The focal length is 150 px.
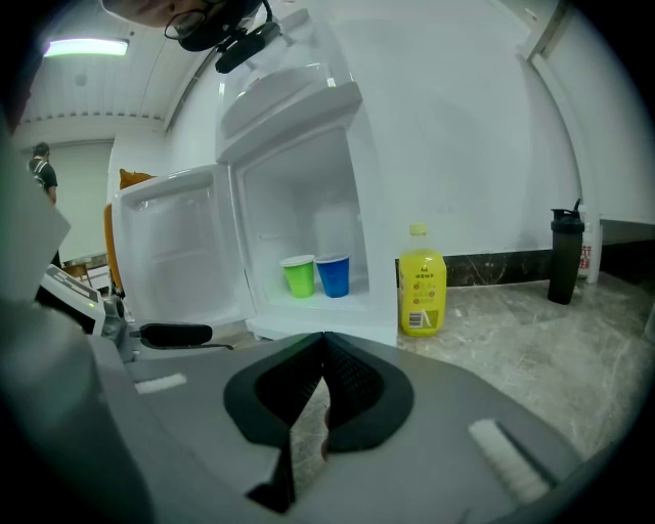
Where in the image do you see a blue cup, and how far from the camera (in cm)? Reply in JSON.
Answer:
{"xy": [334, 274], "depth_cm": 27.0}

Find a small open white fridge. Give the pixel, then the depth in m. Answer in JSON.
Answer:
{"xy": [297, 133], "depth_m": 0.205}

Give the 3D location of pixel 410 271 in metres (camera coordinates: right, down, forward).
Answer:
(0.131, 0.019, 0.218)

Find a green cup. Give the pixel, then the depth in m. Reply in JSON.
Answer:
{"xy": [299, 276], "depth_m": 0.292}

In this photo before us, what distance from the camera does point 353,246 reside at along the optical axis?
35.8 cm

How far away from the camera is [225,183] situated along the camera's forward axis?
263mm

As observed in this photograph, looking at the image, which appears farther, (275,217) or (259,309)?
(275,217)

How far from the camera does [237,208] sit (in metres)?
0.278

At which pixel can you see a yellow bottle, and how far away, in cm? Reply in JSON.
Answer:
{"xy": [422, 294], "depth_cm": 20.9}

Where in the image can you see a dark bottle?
(563, 256)

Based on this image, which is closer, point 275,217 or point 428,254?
point 428,254

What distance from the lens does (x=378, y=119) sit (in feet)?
1.168

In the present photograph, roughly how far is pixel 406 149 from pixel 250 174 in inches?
16.07

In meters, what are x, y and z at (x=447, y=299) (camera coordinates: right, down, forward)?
(0.297, 0.097, 0.311)

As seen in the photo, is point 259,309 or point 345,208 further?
point 345,208

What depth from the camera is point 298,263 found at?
11.18 inches

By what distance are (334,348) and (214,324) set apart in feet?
0.977

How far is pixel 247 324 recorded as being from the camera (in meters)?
0.288

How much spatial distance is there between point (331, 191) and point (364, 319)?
0.290 meters

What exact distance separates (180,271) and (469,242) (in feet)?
2.337

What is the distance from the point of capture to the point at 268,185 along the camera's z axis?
0.329 metres

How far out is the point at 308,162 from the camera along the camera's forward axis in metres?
0.277
